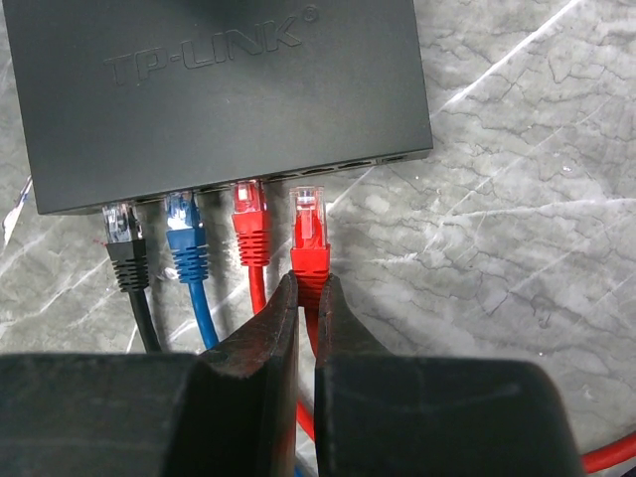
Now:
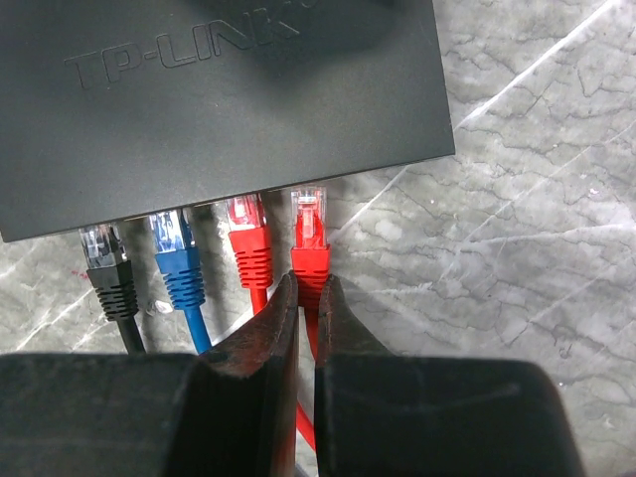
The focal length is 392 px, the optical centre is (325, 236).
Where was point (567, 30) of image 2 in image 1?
[538, 24]
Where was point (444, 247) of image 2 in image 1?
[428, 220]
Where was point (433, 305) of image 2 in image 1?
[418, 275]
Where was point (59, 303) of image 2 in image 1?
[80, 269]
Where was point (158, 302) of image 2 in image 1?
[167, 269]
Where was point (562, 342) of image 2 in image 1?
[541, 312]
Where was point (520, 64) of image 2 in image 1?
[495, 54]
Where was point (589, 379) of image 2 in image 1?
[568, 349]
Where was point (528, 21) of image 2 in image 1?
[502, 17]
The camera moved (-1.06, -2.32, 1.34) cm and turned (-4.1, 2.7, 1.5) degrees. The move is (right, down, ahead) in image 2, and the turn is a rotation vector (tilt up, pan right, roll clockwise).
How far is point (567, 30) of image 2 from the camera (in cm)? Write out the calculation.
Same point in image 1: (538, 24)
Lens distortion: small
With the camera's turn undone = (538, 24) rotated by (4.1, -2.7, -1.5) degrees = (517, -13)
Parallax in x = 517 - 567 = -50 px
Pixels from centre = 517 - 325 = 192 px
Depth = (focal length * move right - pixels from centre * move ahead) / parallax = (392 * (-1.06) - 192 * 1.34) / (-50) = (-415.52 - 257.28) / (-50) = -672.8 / (-50) = 13.5 cm
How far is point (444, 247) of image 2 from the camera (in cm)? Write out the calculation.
Same point in image 1: (428, 220)
Lens distortion: small
With the camera's turn undone = (428, 220) rotated by (4.1, -2.7, -1.5) degrees = (408, 190)
Parallax in y = 190 - 247 = -57 px
Pixels from centre = 190 - 236 = -46 px
Depth = (focal length * move down - pixels from centre * move ahead) / parallax = (392 * (-2.32) - (-46) * 1.34) / (-57) = (-909.44 - (-61.64)) / (-57) = -847.8 / (-57) = 14.9 cm
